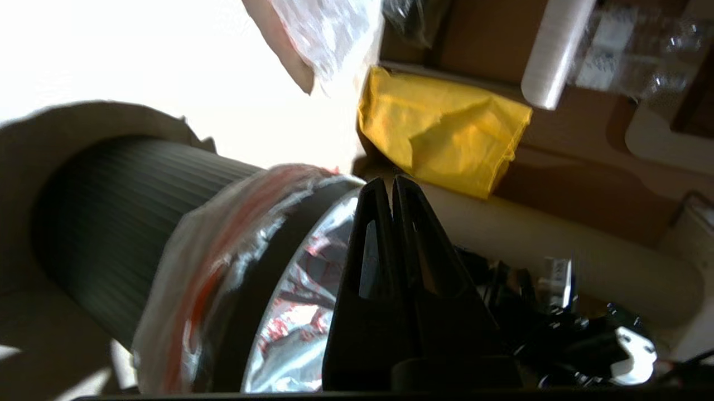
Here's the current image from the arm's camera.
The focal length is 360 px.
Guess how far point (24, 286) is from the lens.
about 370 mm
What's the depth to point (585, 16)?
about 575 mm
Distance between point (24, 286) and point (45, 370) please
about 110 mm
